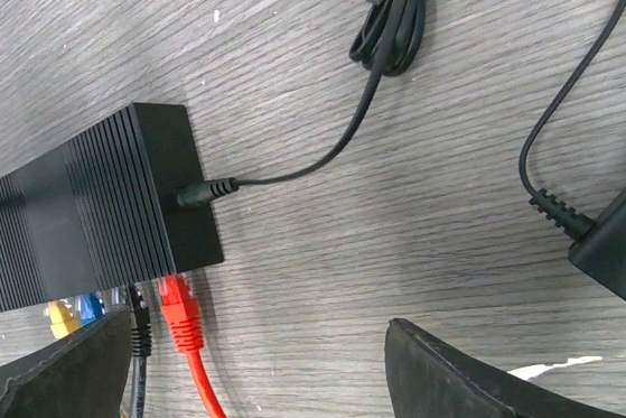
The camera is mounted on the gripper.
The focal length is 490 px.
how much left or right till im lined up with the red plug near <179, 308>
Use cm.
3.0 cm to the left

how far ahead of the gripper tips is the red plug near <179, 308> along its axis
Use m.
0.030 m

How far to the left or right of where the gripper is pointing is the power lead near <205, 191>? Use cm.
1.8 cm to the left

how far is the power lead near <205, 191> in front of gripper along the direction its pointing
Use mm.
55 mm

